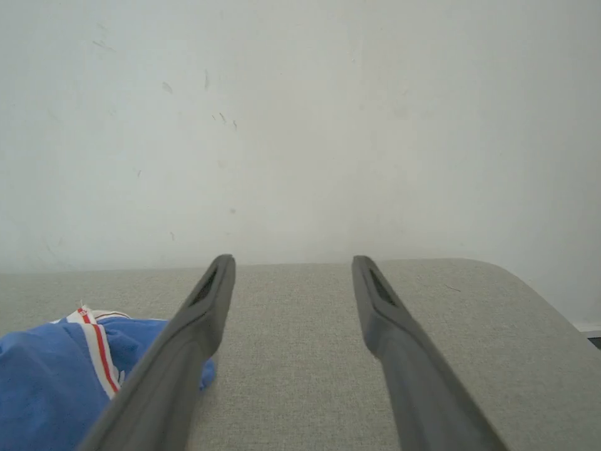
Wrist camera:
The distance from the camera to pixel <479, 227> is 0.577 metres.
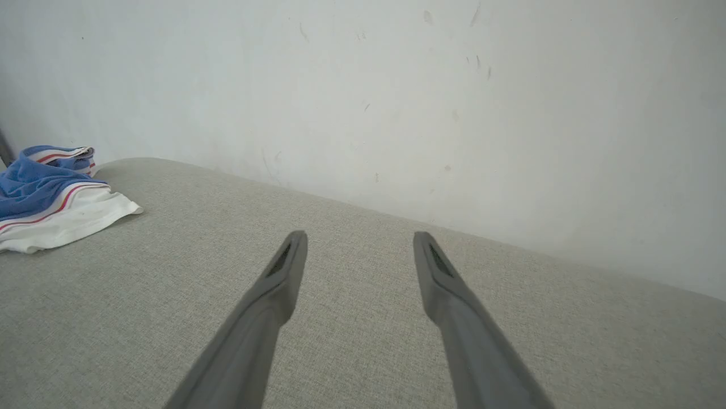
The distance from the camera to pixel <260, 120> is 0.573 metres.
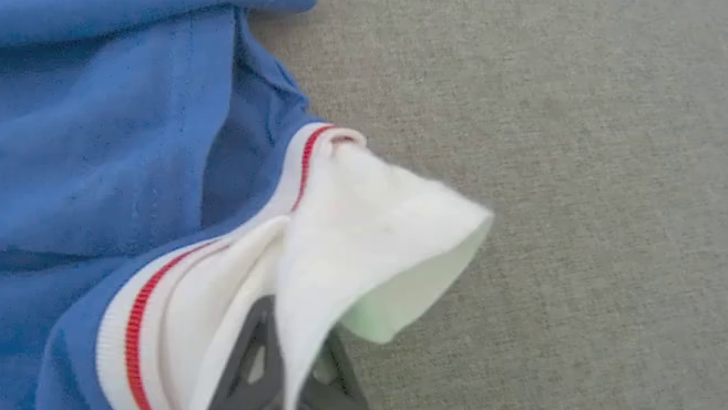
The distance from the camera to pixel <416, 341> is 0.160 metres.
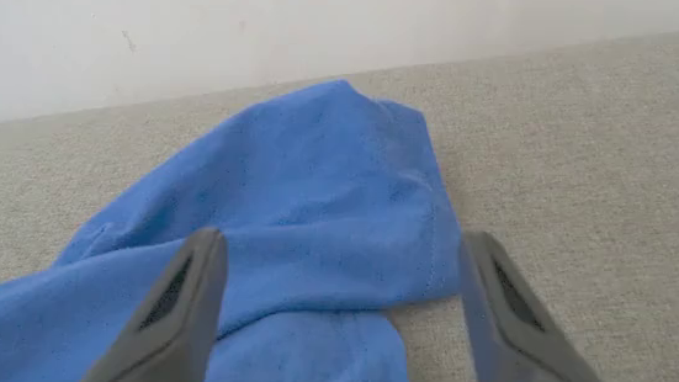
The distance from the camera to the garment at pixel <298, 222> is 0.247 metres.
